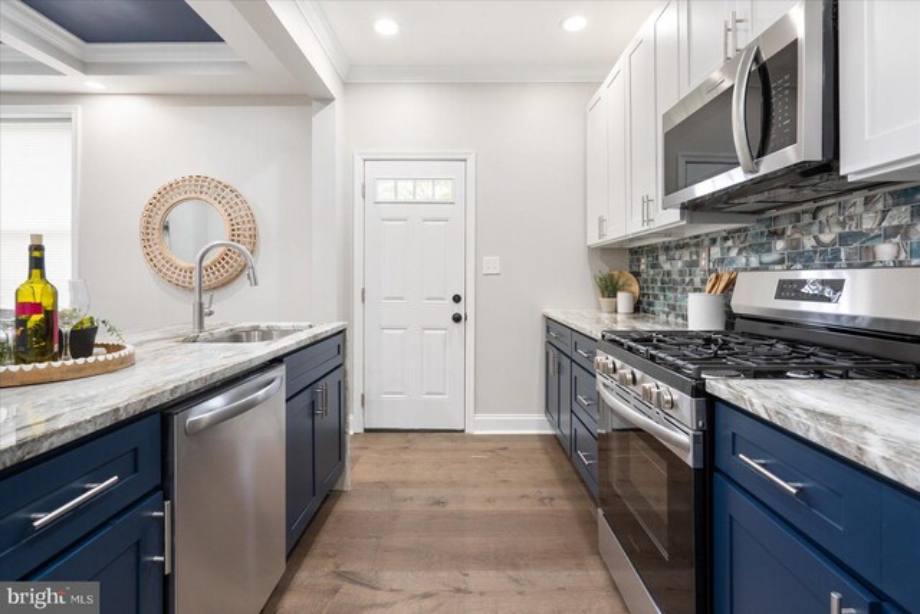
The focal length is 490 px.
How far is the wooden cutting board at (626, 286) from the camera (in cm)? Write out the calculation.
Opposite edges: (621, 269), (634, 301)
Actual size ≈ 24.4 cm
Size in pixels = sqrt((634 - 621)^2 + (301 - 269)^2) = 35 px
Depth = focal length * actual size / size in pixels = 490 * 24.4 / 35 = 341.6 cm
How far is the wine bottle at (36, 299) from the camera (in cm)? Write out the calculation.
Opposite edges: (37, 234), (36, 362)
Actual size ≈ 29.7 cm
Size in pixels = sqrt((37 - 36)^2 + (362 - 234)^2) = 128 px
Depth = focal length * actual size / size in pixels = 490 * 29.7 / 128 = 113.7 cm
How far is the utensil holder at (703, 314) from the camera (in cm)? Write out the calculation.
Opposite edges: (686, 311), (725, 311)
Actual size ≈ 16.7 cm
Size in pixels = 725 - 686 = 39 px
Depth = focal length * actual size / size in pixels = 490 * 16.7 / 39 = 209.8 cm
